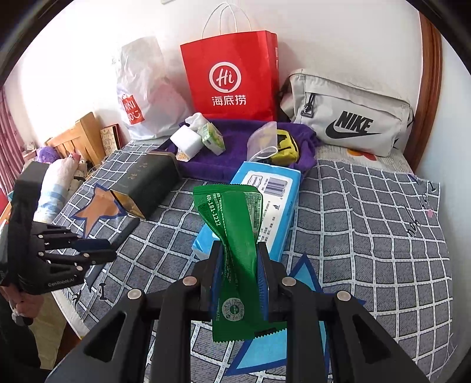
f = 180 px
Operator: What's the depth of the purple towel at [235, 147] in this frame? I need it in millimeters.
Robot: 405 mm
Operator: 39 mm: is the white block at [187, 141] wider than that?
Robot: yes
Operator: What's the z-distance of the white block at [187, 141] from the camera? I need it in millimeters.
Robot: 366 mm
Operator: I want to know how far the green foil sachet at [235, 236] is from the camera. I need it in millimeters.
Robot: 116 mm
